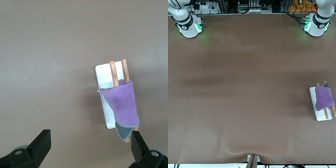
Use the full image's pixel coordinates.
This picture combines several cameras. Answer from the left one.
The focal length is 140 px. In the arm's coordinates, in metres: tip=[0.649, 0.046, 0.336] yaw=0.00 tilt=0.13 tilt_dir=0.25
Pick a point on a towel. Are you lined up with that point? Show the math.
Towel: pixel (123, 104)
Spot straight below the gripper: (85, 98)
Offset right in the picture ≈ 0.104 m
Offset up in the picture ≈ -0.002 m
Picture right, in the arm's axes = (cos(yaw), sin(yaw)) = (cos(0.00), sin(0.00)) = (1.000, 0.000)
Picture up, in the arm's axes = (-sin(yaw), cos(yaw)) = (0.000, 1.000)
Move = offset right · picture right + offset up · picture up = 0.104 · (1.000, 0.000) + (-0.002) · (0.000, 1.000) = (0.104, -0.002) m
Goal = tip + move = (0.649, 0.046) + (0.104, -0.002) = (0.753, 0.044) m
Distance to move = √(0.104² + (-0.002)²) = 0.104 m
Lined up (within 0.02 m)? 0.104 ≥ 0.02, so no
